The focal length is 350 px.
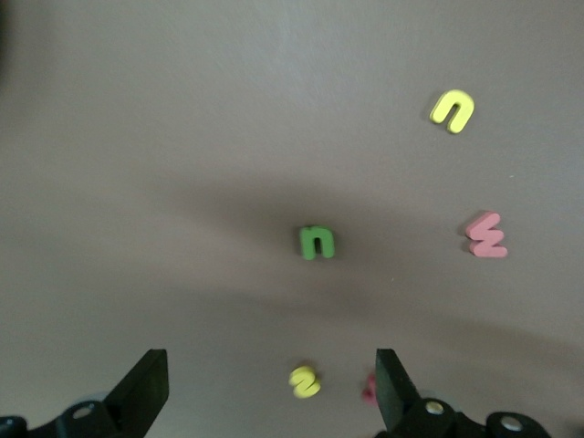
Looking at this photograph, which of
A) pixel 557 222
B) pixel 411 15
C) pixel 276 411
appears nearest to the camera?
pixel 411 15

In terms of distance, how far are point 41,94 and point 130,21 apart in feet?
0.268

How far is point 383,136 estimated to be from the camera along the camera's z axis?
25.0 cm

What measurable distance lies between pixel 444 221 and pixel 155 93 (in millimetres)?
229

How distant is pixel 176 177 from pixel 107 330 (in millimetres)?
146

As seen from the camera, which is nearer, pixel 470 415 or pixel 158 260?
pixel 158 260

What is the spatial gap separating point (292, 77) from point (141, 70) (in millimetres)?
103

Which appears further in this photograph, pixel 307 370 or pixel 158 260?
pixel 307 370

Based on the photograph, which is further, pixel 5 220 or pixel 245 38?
pixel 5 220

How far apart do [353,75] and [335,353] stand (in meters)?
0.219

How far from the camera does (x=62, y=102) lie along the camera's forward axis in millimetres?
247

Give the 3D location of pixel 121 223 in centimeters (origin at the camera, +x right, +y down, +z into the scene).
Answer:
(-13.2, 0.0, 26.9)

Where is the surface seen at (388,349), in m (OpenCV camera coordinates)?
(0.039, 0.052, 0.145)

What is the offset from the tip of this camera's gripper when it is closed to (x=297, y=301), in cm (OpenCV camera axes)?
(1.3, 0.1, 12.1)

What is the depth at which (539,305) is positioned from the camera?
0.929 feet

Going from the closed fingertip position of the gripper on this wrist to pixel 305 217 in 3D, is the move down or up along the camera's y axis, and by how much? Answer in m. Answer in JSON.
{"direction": "up", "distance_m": 0.066}

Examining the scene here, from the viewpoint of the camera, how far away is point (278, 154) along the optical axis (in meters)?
0.254

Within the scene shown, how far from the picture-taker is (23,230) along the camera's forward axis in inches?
10.69

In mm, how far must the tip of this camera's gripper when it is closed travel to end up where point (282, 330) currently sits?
131

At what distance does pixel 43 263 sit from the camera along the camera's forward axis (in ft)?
0.913

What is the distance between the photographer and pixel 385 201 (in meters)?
0.262

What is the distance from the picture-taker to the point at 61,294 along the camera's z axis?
28.5 centimetres

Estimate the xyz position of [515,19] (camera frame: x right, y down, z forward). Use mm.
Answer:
(144, -133, 229)

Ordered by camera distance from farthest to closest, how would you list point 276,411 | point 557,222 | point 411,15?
point 276,411 → point 557,222 → point 411,15

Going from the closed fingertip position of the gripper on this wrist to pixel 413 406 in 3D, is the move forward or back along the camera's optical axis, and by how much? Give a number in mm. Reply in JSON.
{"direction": "back", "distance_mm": 56}

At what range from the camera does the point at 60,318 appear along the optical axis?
29.1 centimetres

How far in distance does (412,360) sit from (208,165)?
9.12 inches
